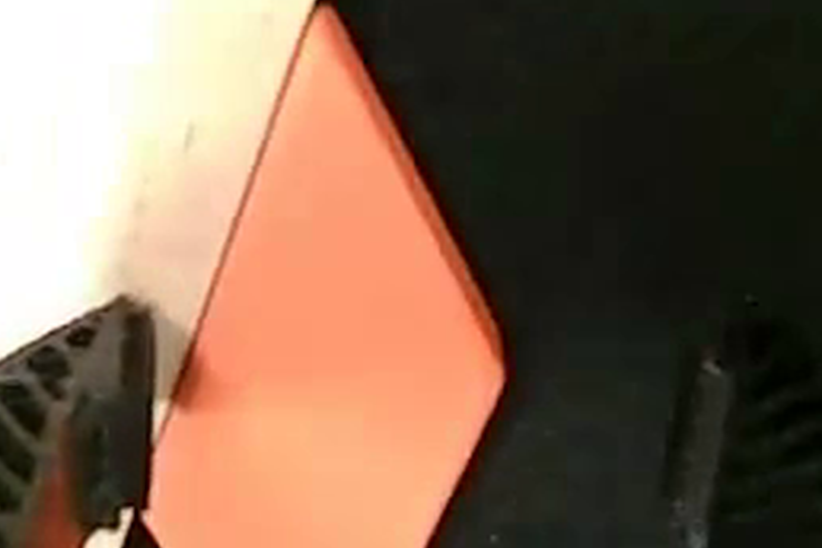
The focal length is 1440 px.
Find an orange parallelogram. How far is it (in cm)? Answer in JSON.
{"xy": [326, 361], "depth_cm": 12.4}
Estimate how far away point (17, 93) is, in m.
0.115
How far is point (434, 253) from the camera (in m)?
0.118
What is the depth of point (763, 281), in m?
0.119
